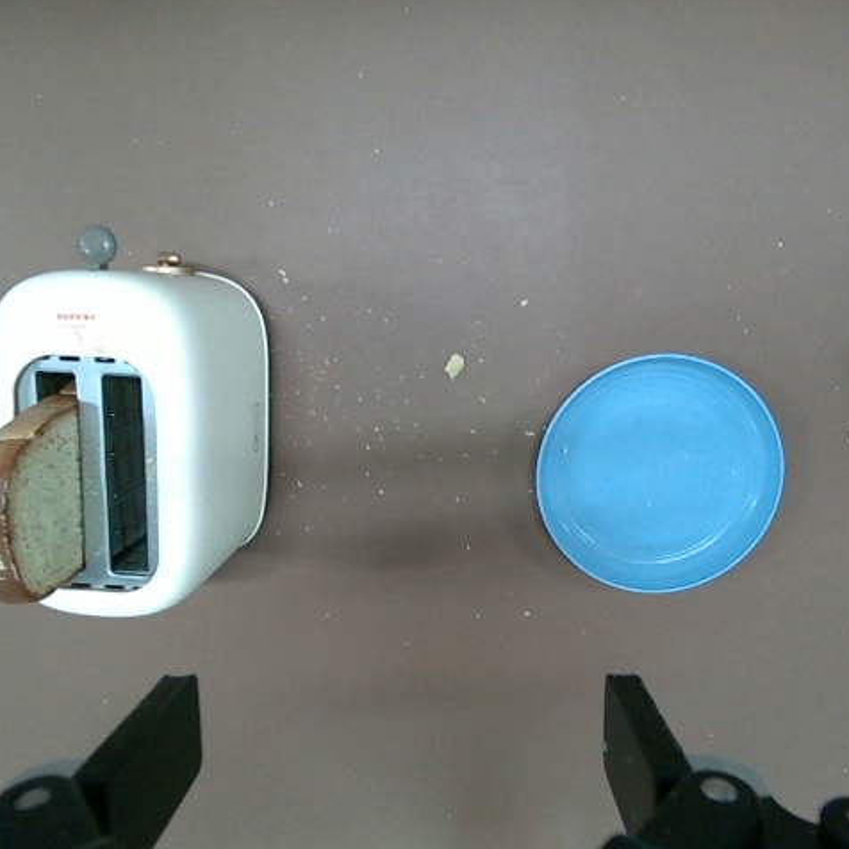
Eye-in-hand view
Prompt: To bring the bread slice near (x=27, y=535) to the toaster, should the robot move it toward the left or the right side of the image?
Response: right

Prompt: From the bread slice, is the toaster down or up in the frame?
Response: up

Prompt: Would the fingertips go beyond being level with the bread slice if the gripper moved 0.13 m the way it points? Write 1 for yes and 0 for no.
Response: 0

